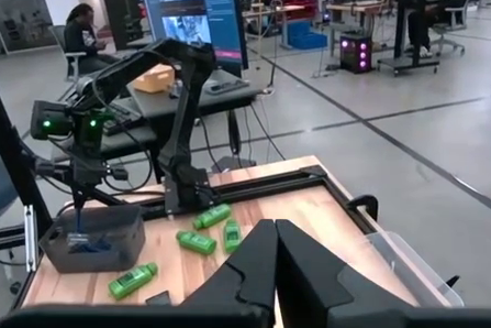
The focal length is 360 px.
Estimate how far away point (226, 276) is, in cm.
6.9
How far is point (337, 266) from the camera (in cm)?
7.3
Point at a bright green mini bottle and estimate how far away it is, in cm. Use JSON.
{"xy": [142, 274], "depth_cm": 71.9}
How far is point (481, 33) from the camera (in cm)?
614.5
